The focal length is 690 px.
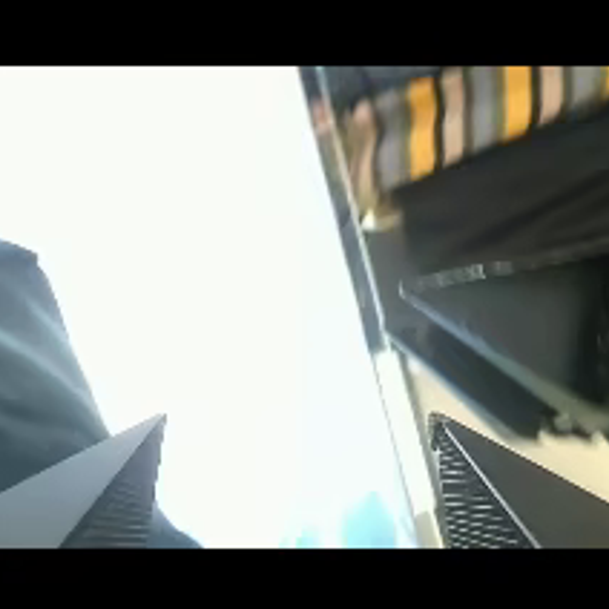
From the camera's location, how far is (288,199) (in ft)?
2.874

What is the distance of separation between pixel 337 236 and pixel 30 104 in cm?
52.5

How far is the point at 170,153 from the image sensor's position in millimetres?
678

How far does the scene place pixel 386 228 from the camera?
41.78 inches

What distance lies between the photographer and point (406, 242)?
1062mm

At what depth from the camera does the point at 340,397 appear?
2.692 feet

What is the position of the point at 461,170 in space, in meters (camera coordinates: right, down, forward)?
(0.224, -0.192, 1.000)

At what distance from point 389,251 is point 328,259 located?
18.1cm

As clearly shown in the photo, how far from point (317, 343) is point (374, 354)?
16.6 centimetres

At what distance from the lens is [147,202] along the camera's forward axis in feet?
2.046

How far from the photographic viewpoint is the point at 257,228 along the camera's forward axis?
781mm

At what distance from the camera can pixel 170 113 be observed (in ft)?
2.286

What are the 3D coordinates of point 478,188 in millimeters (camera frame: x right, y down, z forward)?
(252, -169, 1011)

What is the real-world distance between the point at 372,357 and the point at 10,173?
22.60 inches

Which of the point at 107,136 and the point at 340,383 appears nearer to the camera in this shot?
the point at 107,136

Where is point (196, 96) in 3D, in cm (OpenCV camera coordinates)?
(-11.8, -22.8, 75.4)

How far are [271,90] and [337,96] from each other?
0.354 feet

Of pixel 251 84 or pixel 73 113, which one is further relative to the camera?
pixel 251 84

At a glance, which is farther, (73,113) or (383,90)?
(383,90)

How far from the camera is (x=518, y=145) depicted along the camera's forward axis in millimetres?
987

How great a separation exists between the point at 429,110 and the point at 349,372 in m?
0.384
